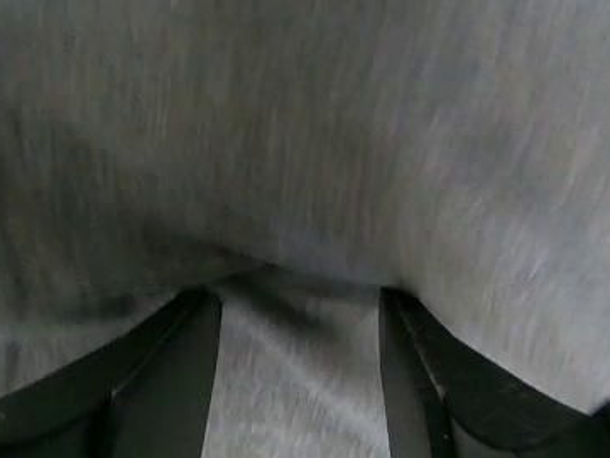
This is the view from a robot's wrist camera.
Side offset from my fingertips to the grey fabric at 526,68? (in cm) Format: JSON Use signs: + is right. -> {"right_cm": 4.2}
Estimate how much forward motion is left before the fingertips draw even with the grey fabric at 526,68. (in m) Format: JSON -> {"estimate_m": 0.013}
